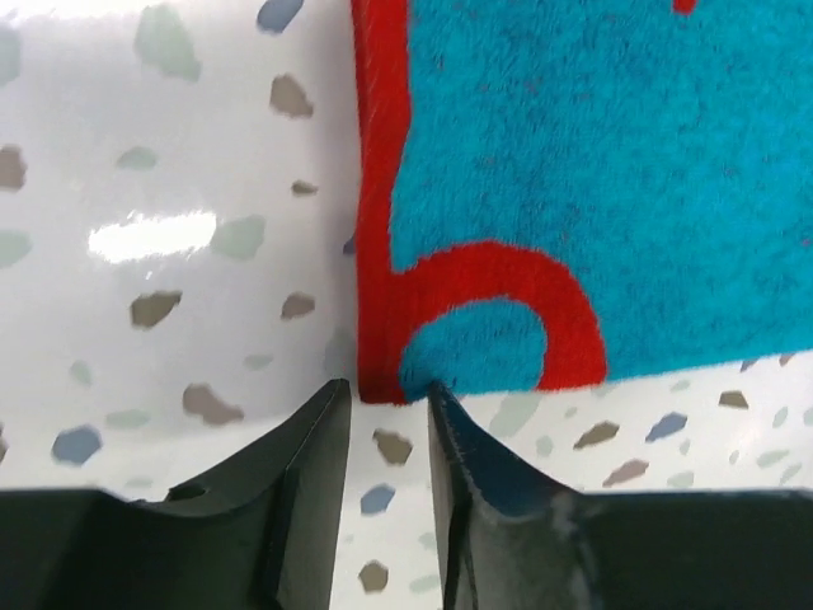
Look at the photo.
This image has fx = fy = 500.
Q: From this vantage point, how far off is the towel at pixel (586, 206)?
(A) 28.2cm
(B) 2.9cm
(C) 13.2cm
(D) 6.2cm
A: (C) 13.2cm
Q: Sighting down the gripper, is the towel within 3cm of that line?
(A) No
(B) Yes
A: (A) No
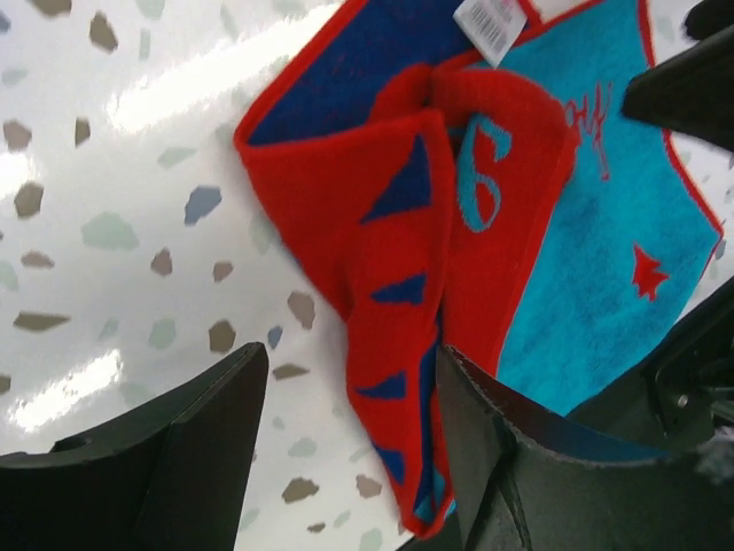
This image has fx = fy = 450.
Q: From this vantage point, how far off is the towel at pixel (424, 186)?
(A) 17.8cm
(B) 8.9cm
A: (A) 17.8cm
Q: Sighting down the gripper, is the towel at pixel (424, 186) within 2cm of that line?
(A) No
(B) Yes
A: (A) No
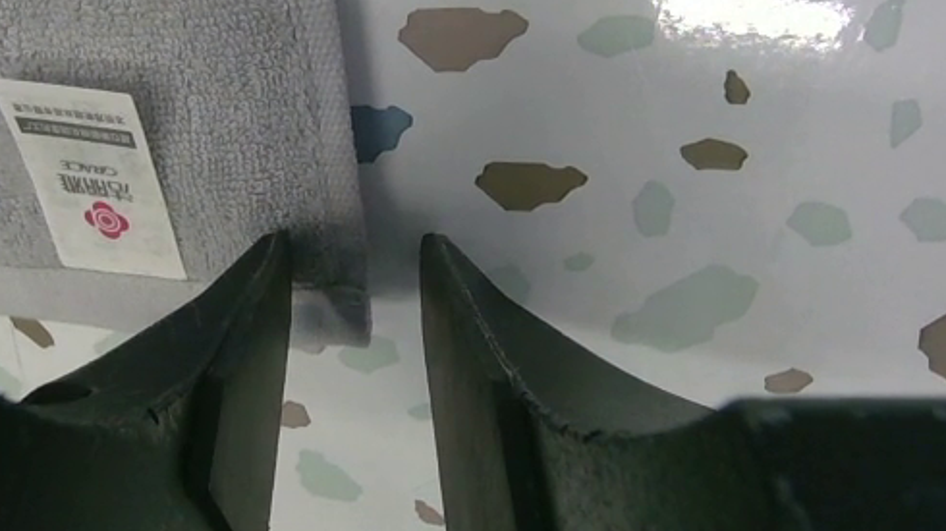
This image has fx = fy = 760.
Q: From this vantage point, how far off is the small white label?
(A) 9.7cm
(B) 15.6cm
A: (B) 15.6cm
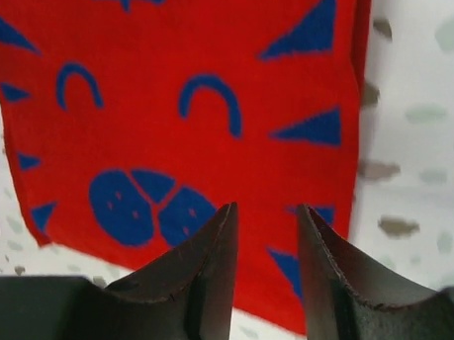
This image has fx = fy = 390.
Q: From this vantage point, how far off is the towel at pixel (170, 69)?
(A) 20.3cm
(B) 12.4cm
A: (A) 20.3cm
